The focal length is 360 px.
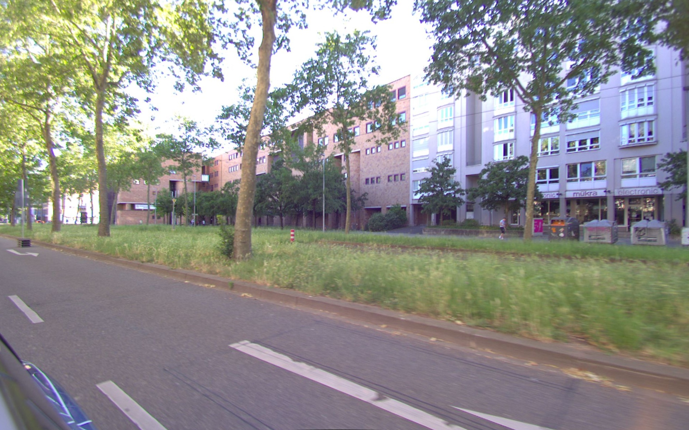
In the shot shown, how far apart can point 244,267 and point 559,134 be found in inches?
1342

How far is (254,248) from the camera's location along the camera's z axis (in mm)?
10532

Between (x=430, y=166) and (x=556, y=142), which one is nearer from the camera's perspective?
(x=556, y=142)

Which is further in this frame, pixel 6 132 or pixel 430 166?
pixel 430 166

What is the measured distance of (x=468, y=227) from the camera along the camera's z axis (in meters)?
34.1

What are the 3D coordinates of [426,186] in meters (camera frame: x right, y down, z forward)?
(9.59, -2.95, 39.10)

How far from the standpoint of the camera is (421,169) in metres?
45.7

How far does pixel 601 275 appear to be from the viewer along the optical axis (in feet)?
19.0

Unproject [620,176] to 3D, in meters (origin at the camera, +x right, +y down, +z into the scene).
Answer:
(22.99, -2.93, 29.20)

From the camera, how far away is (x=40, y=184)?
32516mm

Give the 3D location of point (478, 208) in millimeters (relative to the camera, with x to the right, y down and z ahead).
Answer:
(16153, -558, 41399)

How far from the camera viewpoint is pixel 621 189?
29.1 meters

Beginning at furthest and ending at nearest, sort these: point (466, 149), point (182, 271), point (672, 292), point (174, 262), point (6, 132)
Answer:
point (466, 149), point (6, 132), point (174, 262), point (182, 271), point (672, 292)

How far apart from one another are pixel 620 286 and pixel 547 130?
34.3m

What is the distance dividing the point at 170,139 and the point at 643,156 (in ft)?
145

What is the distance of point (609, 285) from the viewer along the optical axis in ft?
16.3

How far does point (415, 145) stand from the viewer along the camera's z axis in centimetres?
4675

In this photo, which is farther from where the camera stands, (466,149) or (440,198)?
(466,149)

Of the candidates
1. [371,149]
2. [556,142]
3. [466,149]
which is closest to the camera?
[556,142]

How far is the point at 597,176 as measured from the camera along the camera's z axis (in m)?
30.5

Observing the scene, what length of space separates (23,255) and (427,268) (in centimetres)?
1721

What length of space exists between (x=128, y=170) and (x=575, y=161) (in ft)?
163

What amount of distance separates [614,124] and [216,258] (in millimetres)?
33521
